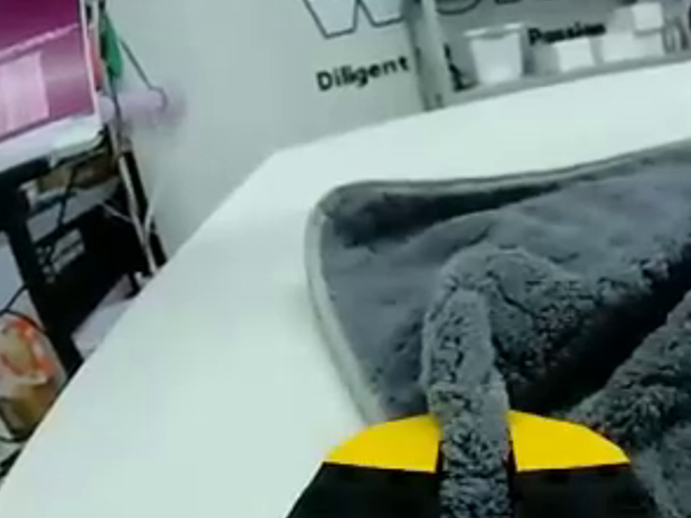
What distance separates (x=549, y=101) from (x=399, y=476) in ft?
2.868

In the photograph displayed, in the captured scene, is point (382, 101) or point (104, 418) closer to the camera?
point (104, 418)

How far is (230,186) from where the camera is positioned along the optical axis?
2.772 meters

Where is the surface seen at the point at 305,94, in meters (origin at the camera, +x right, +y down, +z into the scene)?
(-0.248, -0.905, 2.698)

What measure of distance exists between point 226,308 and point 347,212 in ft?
0.309

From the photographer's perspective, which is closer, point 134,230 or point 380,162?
point 380,162

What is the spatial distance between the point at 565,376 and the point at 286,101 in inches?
108.30

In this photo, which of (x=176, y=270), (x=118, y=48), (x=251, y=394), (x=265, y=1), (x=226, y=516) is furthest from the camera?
(x=265, y=1)

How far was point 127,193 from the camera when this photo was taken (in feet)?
7.561

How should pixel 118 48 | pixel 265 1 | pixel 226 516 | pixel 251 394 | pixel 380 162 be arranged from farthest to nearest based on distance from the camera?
pixel 265 1, pixel 118 48, pixel 380 162, pixel 251 394, pixel 226 516

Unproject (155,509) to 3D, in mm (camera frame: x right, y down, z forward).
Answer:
(-67, 83, 142)

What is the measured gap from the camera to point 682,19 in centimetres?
209.4

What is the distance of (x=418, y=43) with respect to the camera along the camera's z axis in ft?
8.610

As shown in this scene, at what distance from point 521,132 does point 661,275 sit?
476mm

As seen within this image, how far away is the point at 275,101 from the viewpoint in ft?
8.821

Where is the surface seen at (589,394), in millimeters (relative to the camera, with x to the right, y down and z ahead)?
(67, 41, 127)

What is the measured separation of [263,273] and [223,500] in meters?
0.205

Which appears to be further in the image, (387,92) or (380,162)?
(387,92)

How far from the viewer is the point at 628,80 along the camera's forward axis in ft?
2.964

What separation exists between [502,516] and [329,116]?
2806 millimetres

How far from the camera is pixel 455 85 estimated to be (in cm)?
238.6

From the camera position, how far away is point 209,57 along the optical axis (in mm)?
2544

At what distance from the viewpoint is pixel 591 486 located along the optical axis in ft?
0.255
